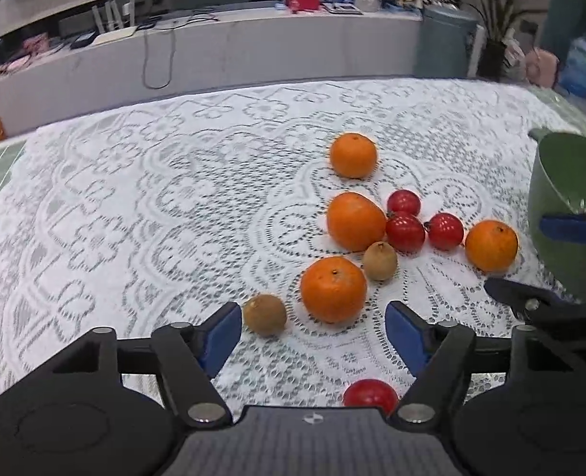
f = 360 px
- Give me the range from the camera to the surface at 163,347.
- Roughly 90 mm.
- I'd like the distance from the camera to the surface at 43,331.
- Roughly 223 mm.
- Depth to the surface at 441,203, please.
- Roughly 318 mm.
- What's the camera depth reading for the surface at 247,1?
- Roughly 1448 mm.
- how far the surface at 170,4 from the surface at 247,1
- Roughly 377 mm.
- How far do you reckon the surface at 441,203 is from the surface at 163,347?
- Roughly 294 mm.
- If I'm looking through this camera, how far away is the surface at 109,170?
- Roughly 364 mm.
